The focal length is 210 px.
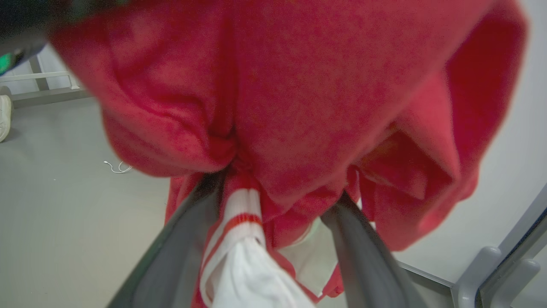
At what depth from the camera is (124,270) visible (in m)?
0.600

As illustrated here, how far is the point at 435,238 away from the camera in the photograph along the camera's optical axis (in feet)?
1.841

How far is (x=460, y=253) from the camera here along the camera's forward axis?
0.541m

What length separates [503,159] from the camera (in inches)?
16.88

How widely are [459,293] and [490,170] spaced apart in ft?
1.318

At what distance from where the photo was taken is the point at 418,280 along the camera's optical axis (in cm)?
62.4

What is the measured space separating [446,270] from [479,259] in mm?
91

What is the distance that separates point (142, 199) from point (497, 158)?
110.4 cm

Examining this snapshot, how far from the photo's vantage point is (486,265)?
0.517 metres

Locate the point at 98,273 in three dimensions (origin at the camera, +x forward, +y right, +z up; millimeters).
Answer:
(589, -507, -354)

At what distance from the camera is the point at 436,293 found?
1.917 ft

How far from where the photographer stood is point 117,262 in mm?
625

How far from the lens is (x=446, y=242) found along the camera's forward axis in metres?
0.553

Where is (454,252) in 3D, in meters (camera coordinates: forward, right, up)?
(0.550, 0.506, -0.276)

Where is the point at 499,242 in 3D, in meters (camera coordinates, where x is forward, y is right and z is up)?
(0.490, 0.577, -0.228)
